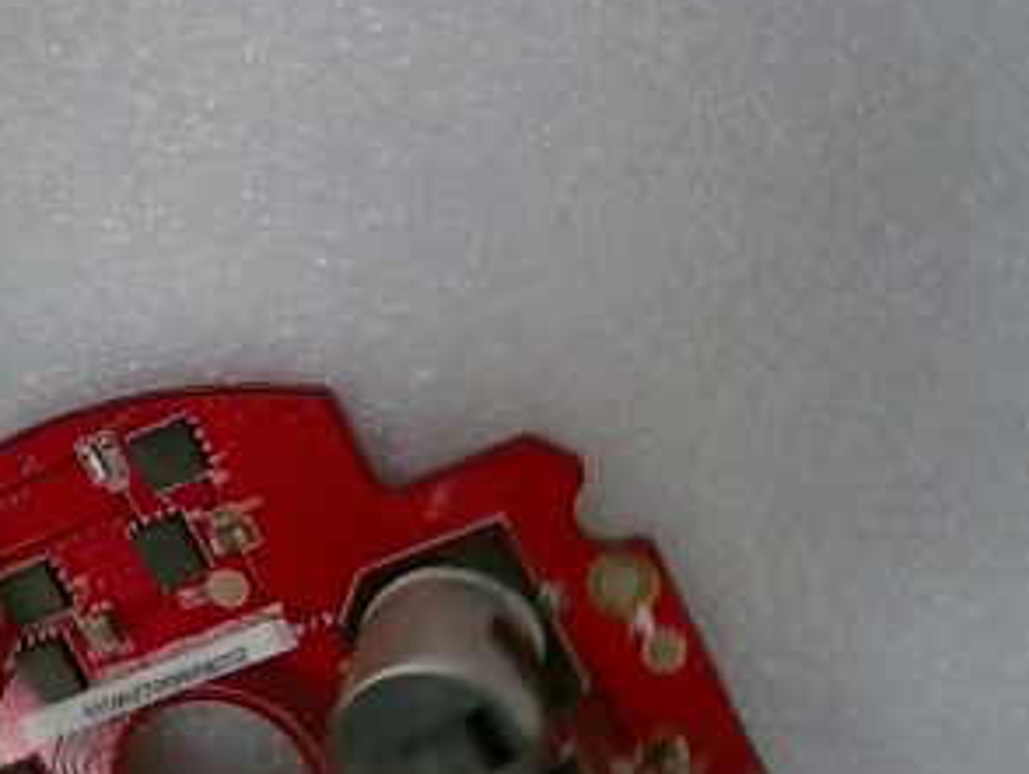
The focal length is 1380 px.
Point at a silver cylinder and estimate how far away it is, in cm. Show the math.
Position in the image: (442, 709)
Edge pixels: (334, 717), (544, 717)
Size in pixels = 544 − 334 = 210 px
Actual size ≈ 1.6 cm
Distance = focal length × actual size / size in pixels = 1380 × 1.6 / 210 = 10.5 cm
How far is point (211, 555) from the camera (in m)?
0.119
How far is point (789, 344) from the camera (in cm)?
11.4
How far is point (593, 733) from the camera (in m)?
0.117
